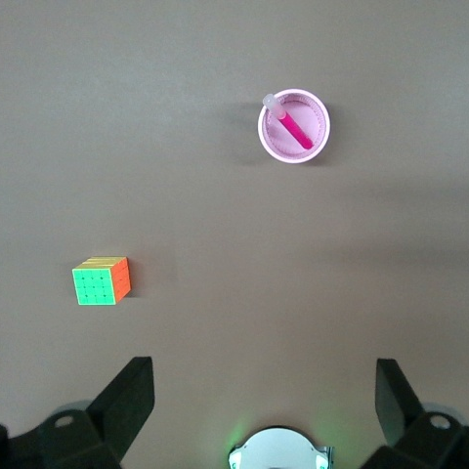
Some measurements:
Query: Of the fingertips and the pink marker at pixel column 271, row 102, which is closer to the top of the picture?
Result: the pink marker at pixel column 271, row 102
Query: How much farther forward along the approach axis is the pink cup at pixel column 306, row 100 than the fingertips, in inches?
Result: 13.9 in
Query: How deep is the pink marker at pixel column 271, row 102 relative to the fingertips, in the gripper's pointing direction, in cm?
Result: 30.6 cm
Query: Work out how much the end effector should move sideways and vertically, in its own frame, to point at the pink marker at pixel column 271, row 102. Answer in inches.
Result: 0.4 in to the left, 7.8 in up
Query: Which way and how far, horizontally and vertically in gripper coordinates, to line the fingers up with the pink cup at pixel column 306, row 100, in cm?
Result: 3.3 cm to the right, 21.4 cm up
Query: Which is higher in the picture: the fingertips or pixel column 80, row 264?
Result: pixel column 80, row 264
